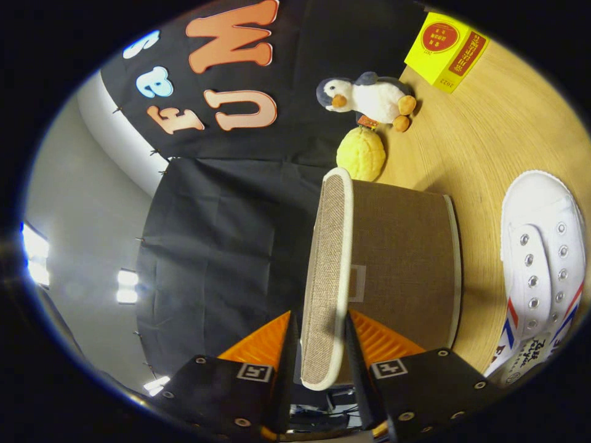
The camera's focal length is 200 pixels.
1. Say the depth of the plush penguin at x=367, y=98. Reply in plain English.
From the viewpoint of this photo, the plush penguin at x=367, y=98 is 0.333 m away.
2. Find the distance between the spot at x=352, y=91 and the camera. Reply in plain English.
From the viewpoint of this photo, the spot at x=352, y=91 is 0.339 m away.
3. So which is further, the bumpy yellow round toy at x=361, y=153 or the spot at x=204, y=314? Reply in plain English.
Of the bumpy yellow round toy at x=361, y=153 and the spot at x=204, y=314, the one farther from the camera is the spot at x=204, y=314.
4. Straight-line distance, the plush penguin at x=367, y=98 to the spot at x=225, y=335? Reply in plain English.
The distance separating the plush penguin at x=367, y=98 and the spot at x=225, y=335 is roughly 1.342 m.
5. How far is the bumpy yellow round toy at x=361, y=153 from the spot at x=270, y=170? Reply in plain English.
The real-world distance between the bumpy yellow round toy at x=361, y=153 and the spot at x=270, y=170 is approximately 0.791 m.
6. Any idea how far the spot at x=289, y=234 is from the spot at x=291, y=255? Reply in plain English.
The direct distance between the spot at x=289, y=234 and the spot at x=291, y=255 works out to 0.133 m.
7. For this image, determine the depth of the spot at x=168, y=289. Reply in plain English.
From the lens, the spot at x=168, y=289 is about 1.022 m away.
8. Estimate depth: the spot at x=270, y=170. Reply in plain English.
The spot at x=270, y=170 appears at a camera distance of 1.161 m.
